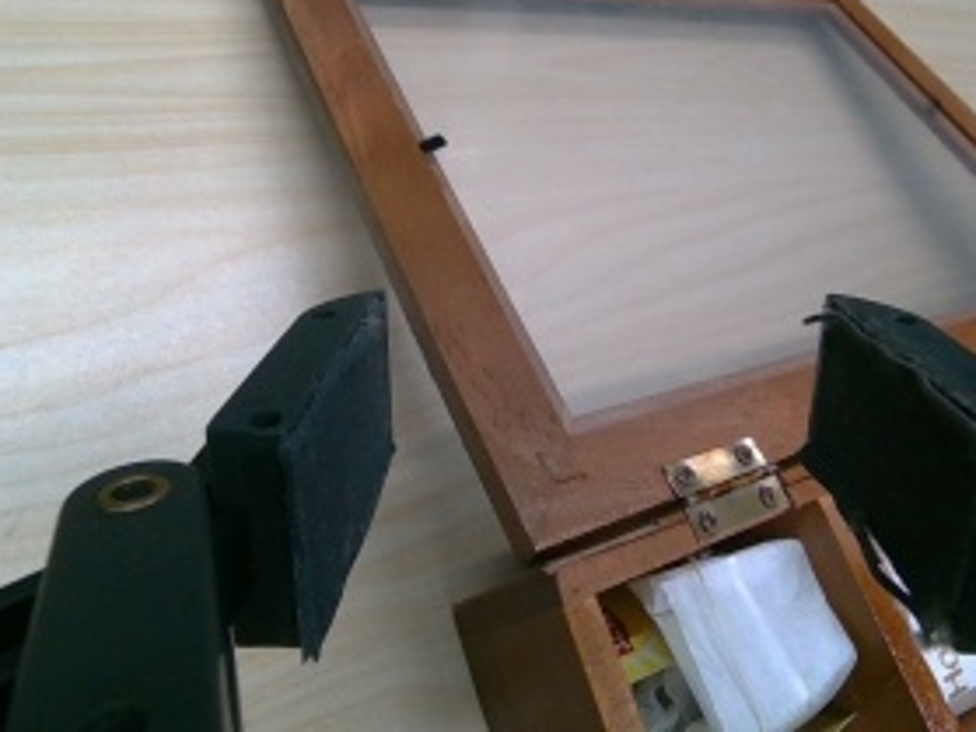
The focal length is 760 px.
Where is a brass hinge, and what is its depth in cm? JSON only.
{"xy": [725, 485], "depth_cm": 14.5}
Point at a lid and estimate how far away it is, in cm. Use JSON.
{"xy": [666, 155], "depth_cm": 26.2}
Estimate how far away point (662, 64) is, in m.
0.285
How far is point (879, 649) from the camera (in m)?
0.143
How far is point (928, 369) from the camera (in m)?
0.071
